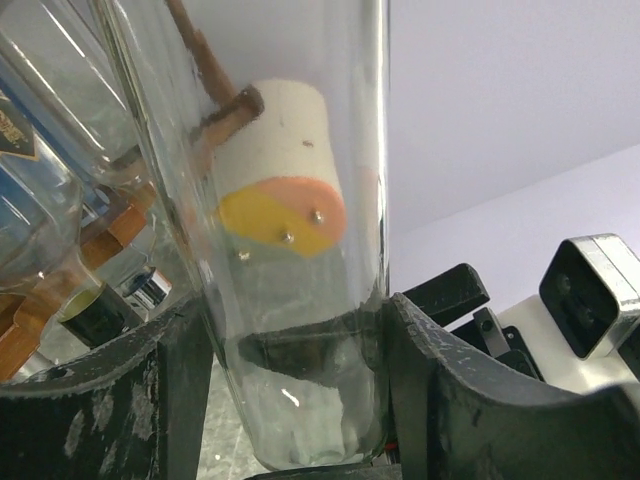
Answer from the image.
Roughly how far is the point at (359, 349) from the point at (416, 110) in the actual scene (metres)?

0.673 meters or so.

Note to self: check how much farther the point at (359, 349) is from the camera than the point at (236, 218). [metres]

0.026 meters, approximately.

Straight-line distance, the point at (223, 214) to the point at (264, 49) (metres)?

Estimated: 0.041 meters.

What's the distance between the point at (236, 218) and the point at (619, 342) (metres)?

That's roughly 0.164 meters.

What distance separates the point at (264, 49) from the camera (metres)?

Its depth is about 0.084 meters.

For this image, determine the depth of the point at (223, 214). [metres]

Roughly 0.107 meters from the viewpoint.

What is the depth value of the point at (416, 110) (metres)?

0.737 meters or so.

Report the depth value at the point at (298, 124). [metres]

That's 0.094 meters.

